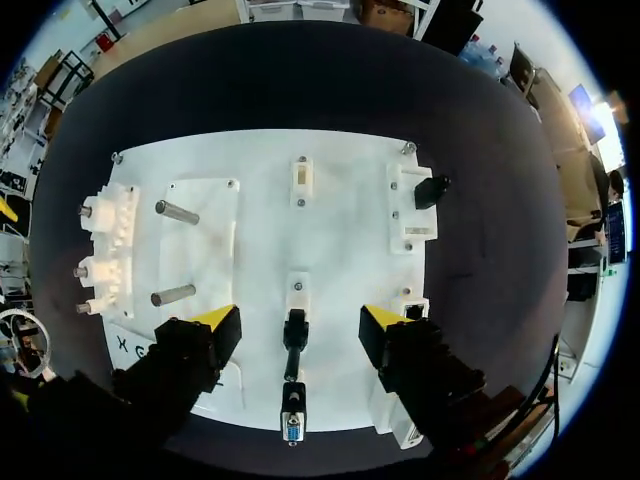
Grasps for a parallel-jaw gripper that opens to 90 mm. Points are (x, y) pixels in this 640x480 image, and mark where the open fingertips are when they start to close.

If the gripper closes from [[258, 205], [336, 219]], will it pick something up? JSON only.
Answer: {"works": false, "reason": "misses"}

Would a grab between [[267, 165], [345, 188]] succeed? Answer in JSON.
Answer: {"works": true}

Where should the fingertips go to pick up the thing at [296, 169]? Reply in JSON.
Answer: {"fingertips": [[277, 176], [329, 181]]}

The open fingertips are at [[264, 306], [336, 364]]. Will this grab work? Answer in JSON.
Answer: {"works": true}

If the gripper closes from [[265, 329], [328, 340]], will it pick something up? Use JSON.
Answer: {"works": true}

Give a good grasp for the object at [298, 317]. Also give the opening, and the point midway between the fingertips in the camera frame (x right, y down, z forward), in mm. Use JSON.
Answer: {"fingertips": [[264, 332], [326, 335]], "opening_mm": 31, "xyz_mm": [-6, 50, 97]}

